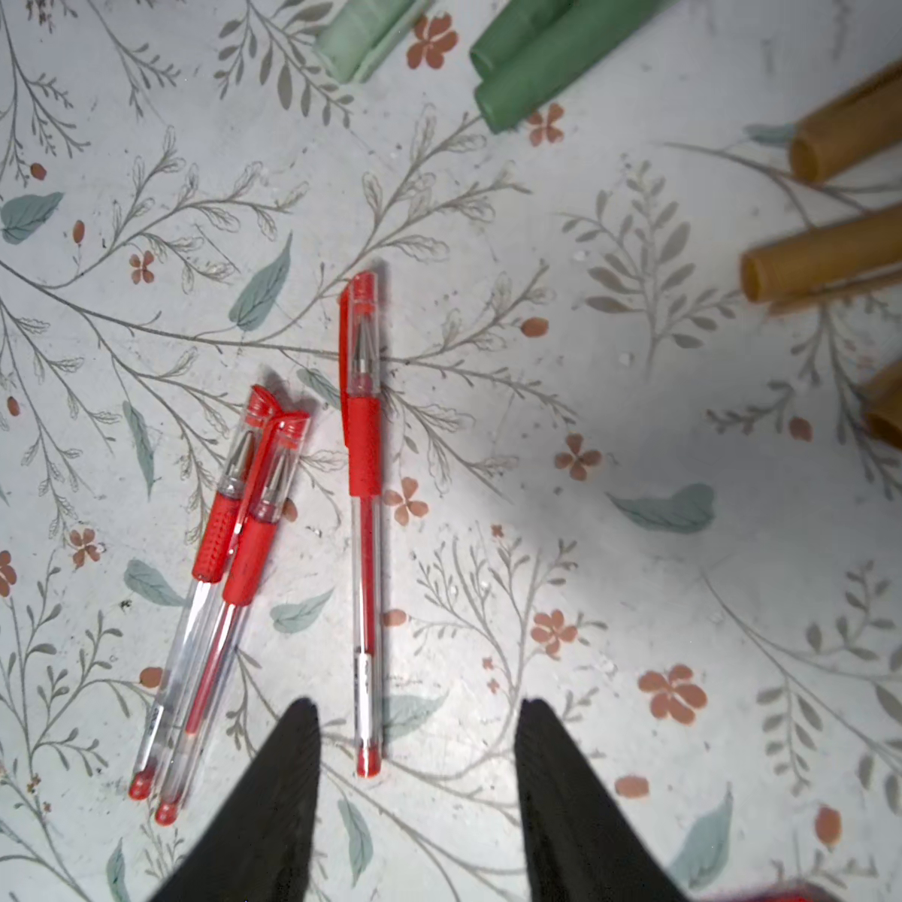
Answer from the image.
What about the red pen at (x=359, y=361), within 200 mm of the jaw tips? yes
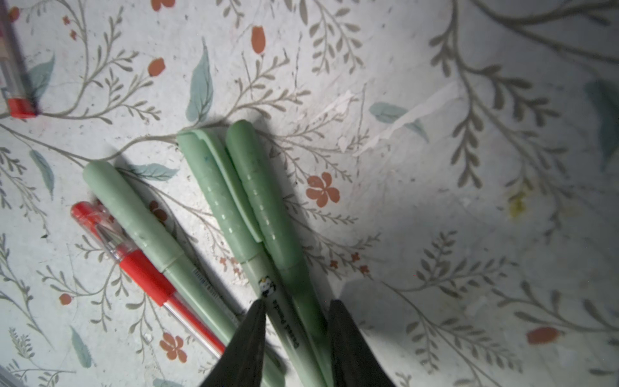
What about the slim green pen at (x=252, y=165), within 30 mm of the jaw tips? no
